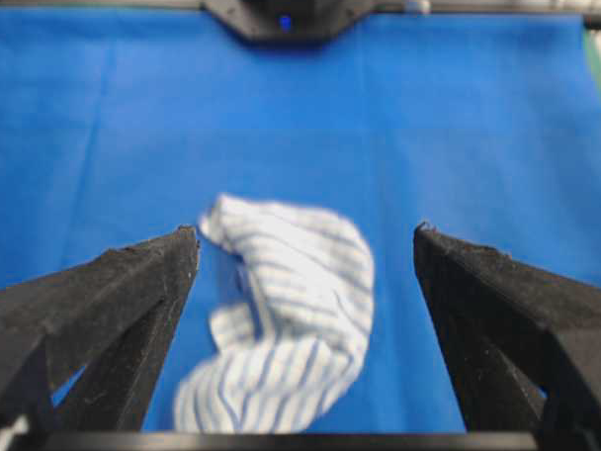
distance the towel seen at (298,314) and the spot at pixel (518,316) about 381 mm
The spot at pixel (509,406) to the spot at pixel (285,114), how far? about 503 mm
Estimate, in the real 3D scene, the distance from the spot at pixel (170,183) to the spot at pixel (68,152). about 103 mm
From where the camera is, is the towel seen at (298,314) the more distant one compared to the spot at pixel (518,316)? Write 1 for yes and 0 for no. 1
